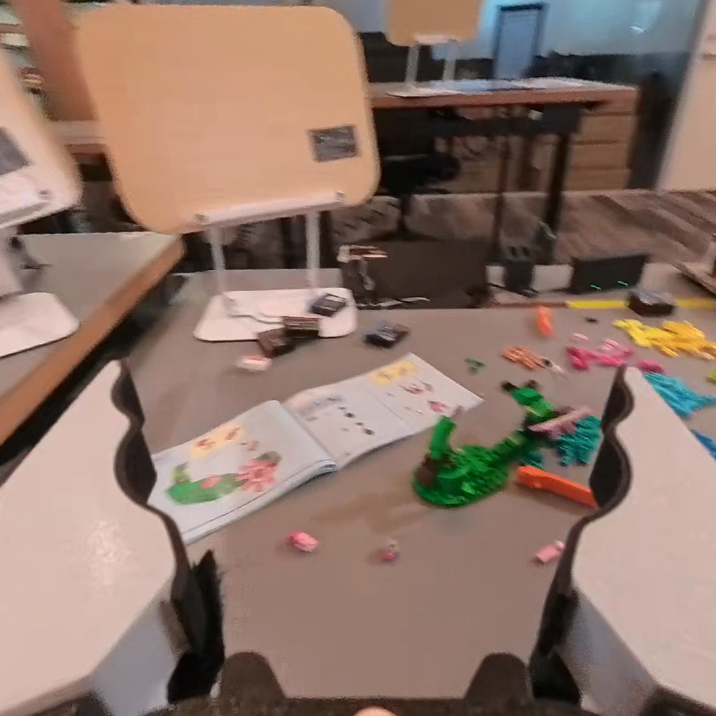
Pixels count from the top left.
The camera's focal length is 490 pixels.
depth to the open instruction booklet at [291, 433] (mm) = 497
depth to the white stand at [227, 115] (mm) = 636
depth to the grey table at [354, 605] (mm) = 344
